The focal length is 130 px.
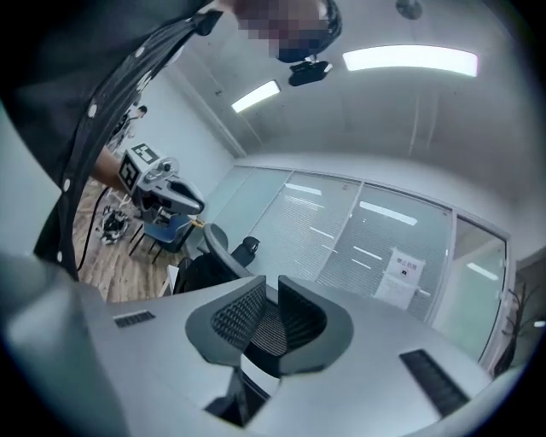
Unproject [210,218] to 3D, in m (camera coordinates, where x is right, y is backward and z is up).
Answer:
(-1.355, -2.567, -0.077)

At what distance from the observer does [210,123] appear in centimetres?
282.1

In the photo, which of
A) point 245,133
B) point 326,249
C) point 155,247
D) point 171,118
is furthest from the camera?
point 245,133

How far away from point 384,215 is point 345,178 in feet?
2.22

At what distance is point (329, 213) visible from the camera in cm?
139.1

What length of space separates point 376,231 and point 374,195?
429mm

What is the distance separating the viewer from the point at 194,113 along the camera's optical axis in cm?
245.8

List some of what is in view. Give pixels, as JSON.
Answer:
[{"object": "white paper notice", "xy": [403, 278]}, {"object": "ceiling light strips", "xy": [410, 59]}]

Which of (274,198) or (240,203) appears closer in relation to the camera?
(274,198)

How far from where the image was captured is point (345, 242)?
1161mm

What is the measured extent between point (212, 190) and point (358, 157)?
334.1 centimetres

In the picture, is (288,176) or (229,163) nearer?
(288,176)

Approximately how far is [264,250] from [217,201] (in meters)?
1.90

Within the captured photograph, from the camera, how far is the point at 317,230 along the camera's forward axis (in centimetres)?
136.4

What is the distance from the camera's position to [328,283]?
1048mm

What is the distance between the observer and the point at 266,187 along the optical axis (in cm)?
218.1

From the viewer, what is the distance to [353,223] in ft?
3.96

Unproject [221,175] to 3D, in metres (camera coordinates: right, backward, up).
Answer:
(-1.483, -3.385, 1.122)
